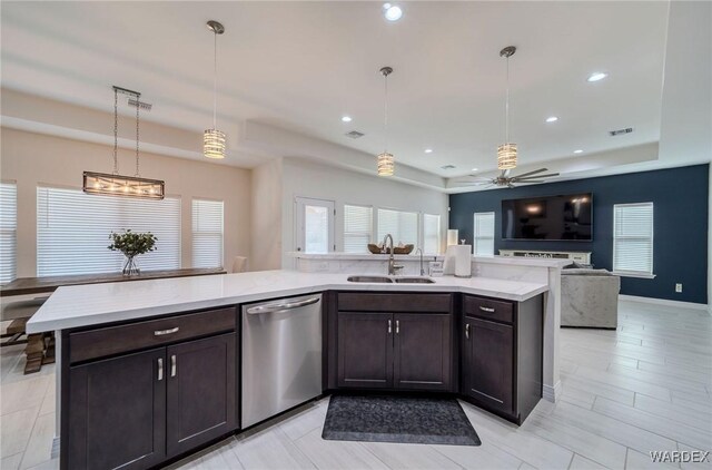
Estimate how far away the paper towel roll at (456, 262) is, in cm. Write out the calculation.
Endpoints: (458, 244), (458, 277)
Actual span ≈ 30.5 cm
Span in pixels = 277 - 244 = 33 px
Focal length ≈ 300 px
Depth = focal length * actual span / span in pixels = 300 * 30.5 / 33 = 277.3 cm
